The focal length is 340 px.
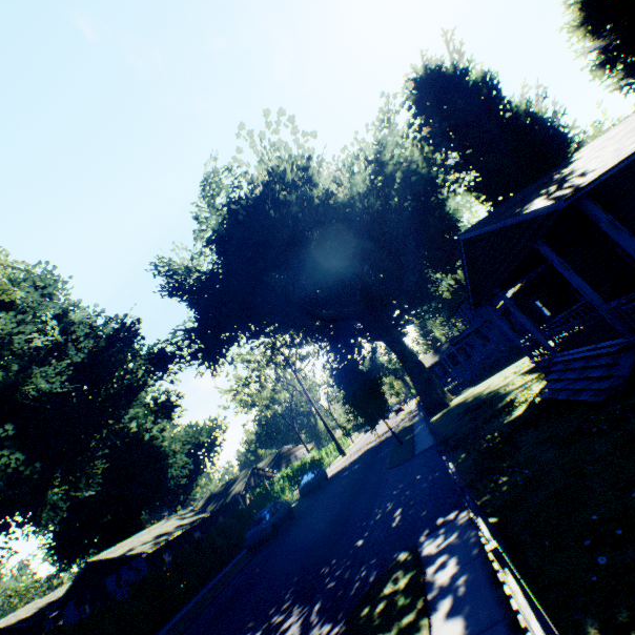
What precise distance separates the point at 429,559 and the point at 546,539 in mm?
2360

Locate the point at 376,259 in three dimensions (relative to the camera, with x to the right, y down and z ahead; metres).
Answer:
(5.50, -5.43, 31.07)

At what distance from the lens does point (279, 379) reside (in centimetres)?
5491

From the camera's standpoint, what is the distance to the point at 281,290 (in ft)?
83.3

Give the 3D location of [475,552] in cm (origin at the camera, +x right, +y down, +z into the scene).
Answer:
(280, 415, 597)

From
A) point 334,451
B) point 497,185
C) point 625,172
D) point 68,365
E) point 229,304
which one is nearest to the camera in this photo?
point 625,172

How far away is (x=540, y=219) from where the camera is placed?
8.91 meters

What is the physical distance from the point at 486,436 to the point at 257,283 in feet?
65.0

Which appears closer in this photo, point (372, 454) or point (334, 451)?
point (372, 454)

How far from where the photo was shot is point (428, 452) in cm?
1645

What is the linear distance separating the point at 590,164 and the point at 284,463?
63.5m

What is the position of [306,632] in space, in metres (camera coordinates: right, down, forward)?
(-0.23, 6.71, 7.22)

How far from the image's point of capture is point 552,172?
11750 millimetres

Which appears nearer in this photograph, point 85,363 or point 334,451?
point 85,363

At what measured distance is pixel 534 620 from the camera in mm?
2588

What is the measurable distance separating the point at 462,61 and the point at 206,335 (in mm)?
28912

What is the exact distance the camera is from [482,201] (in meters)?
22.7

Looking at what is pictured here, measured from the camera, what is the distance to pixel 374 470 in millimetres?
21622

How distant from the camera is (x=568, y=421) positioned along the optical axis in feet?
30.7

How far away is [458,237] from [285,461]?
2339 inches

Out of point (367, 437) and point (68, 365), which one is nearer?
point (68, 365)

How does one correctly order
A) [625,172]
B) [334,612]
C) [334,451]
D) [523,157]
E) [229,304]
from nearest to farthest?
[334,612], [625,172], [523,157], [229,304], [334,451]

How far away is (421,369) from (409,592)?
27115 millimetres
